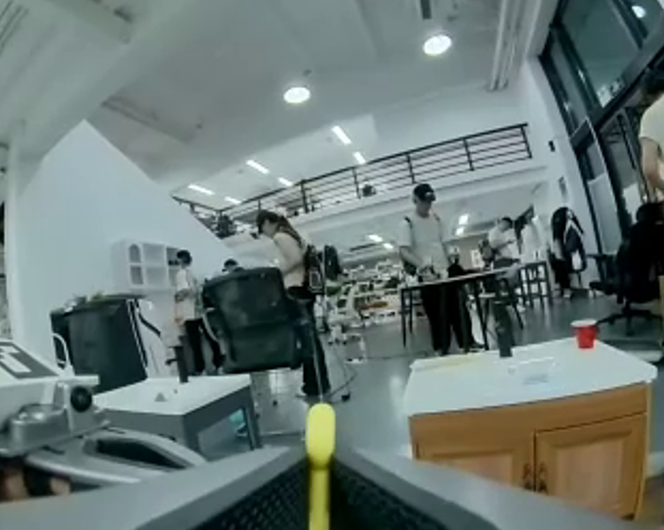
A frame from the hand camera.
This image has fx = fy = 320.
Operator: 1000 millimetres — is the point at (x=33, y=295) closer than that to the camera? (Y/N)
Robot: N.
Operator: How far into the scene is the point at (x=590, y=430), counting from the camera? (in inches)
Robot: Approx. 22.4 inches.
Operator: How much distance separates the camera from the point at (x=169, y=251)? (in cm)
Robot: Approx. 445.9 centimetres.
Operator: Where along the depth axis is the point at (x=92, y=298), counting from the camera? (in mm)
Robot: Approx. 2216 millimetres.
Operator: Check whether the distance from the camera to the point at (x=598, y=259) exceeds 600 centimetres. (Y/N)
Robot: N.
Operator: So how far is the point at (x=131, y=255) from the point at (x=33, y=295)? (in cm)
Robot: Approx. 164.1 centimetres.
